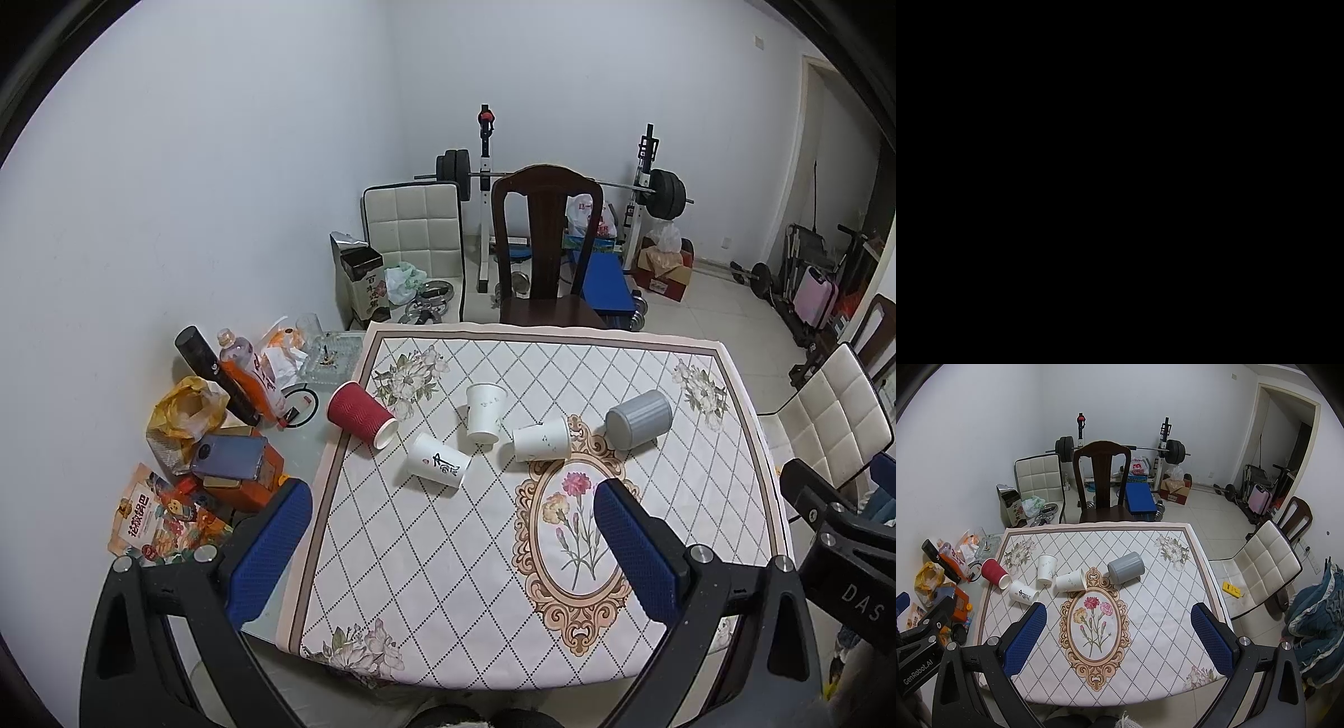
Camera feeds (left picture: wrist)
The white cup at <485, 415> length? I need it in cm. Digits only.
10.6
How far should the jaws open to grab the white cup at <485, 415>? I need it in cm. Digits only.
6.0
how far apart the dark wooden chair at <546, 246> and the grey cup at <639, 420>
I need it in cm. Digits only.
89.3
